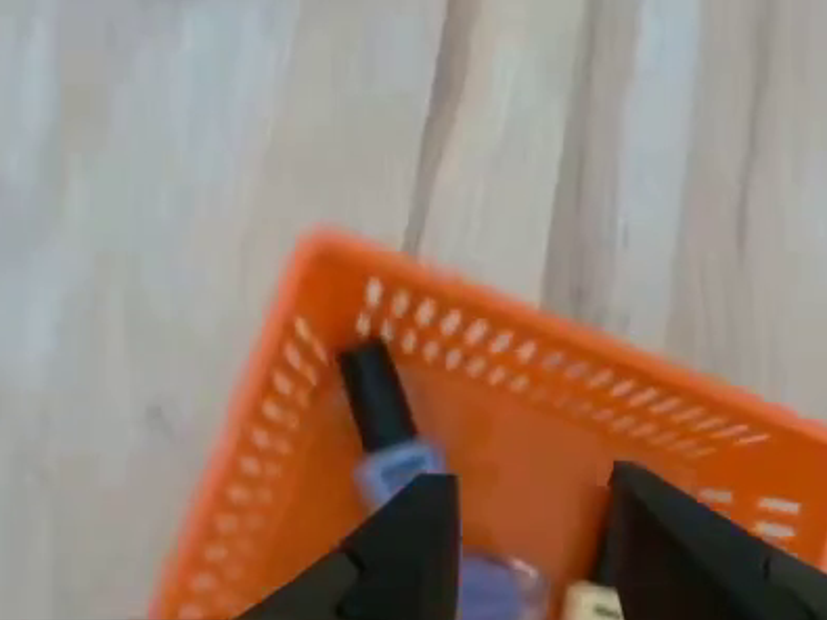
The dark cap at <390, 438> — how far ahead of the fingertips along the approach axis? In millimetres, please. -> 71 millimeters
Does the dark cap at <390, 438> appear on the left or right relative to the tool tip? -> Left
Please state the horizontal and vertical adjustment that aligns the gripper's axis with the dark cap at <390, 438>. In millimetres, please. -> 32 millimeters left, then 26 millimeters down
